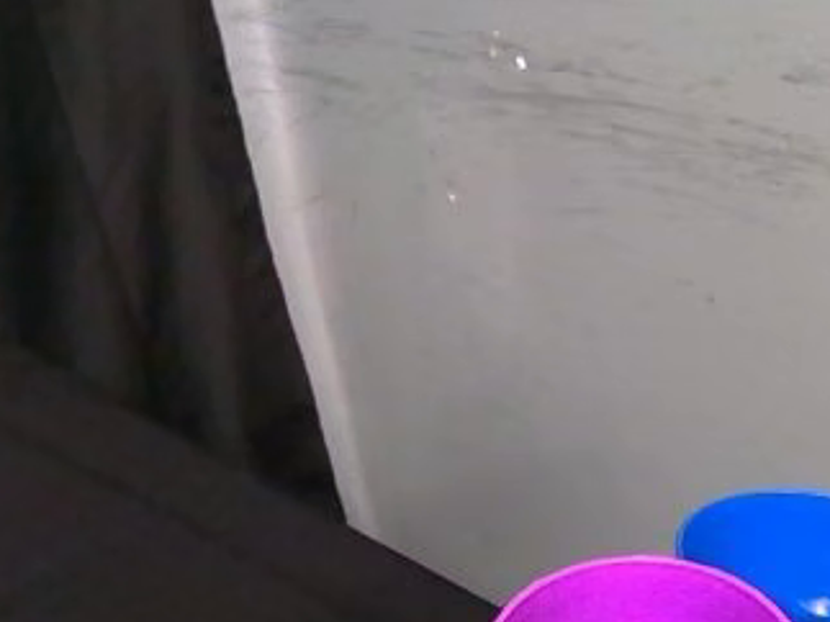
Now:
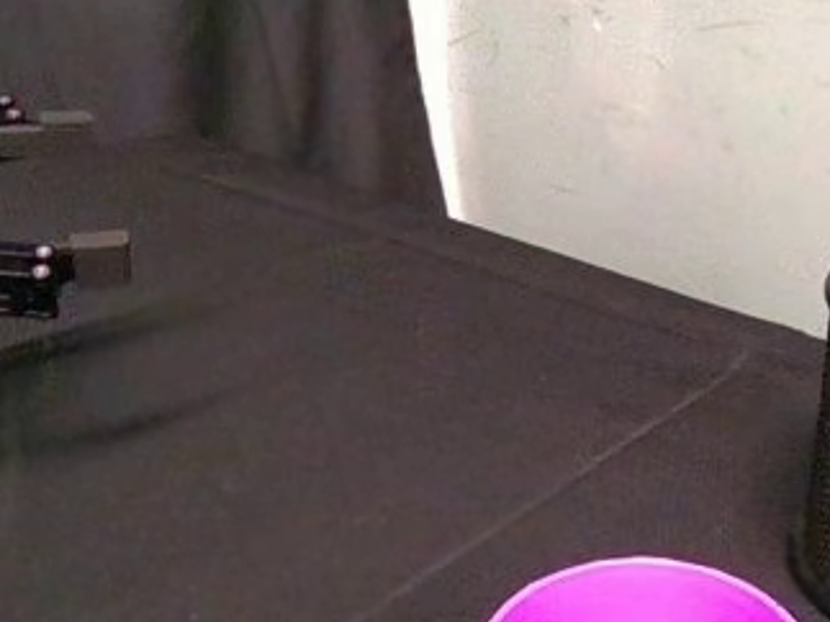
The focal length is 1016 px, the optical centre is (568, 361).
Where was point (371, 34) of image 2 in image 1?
[215, 203]
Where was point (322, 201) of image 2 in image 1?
[126, 455]
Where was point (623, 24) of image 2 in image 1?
[477, 199]
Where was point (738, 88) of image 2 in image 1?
[598, 276]
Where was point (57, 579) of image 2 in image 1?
out of view
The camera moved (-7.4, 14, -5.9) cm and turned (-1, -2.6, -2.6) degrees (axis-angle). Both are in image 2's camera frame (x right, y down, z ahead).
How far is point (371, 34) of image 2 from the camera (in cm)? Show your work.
Same point in image 1: (215, 203)
Lens distortion: small
Corrected for the turn = (215, 203) rotated by (1, 2.6, 2.6) degrees = (273, 173)
Parallax in y = 173 − 34 = 139 px
Pixels from centre = 173 − 361 = -188 px
Depth = (focal length × move down − pixels from centre × move ahead) / parallax = (1016 × 14 − (-188) × (-5.9)) / 139 = (14224 − 1109.2) / 139 = 13114.8 / 139 = 94.4 cm
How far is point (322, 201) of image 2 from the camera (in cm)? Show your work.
Same point in image 1: (126, 455)
Lens distortion: small
Corrected for the turn = (126, 455) rotated by (1, 2.6, 2.6) degrees = (177, 417)
Parallax in y = 417 − 201 = 216 px
Pixels from centre = 417 − 361 = 56 px
Depth = (focal length × move down − pixels from centre × move ahead) / parallax = (1016 × 14 − 56 × (-5.9)) / 216 = (14224 − (-330.4)) / 216 = 14554.4 / 216 = 67.4 cm
